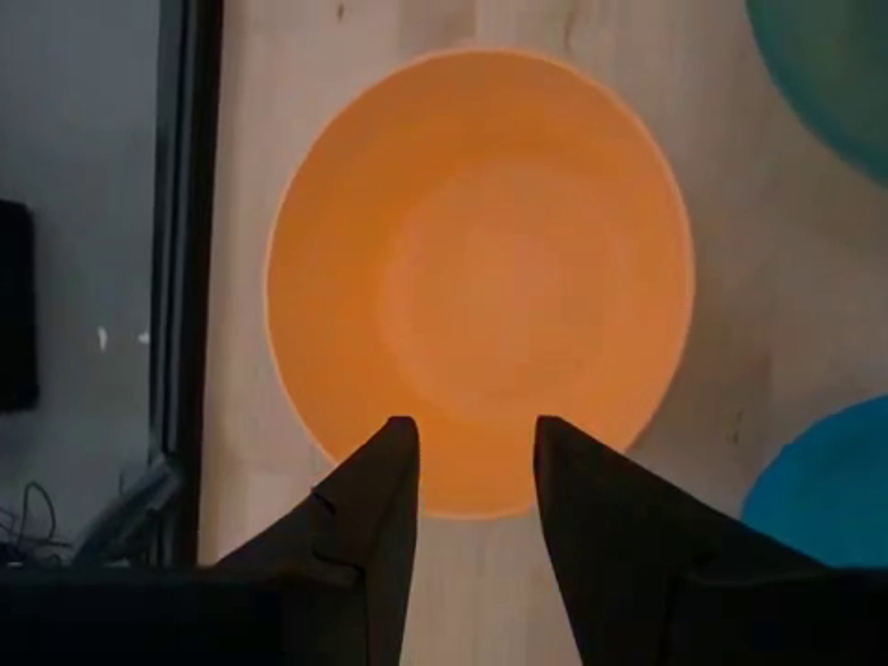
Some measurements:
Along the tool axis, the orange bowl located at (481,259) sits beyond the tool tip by 17.6 cm.
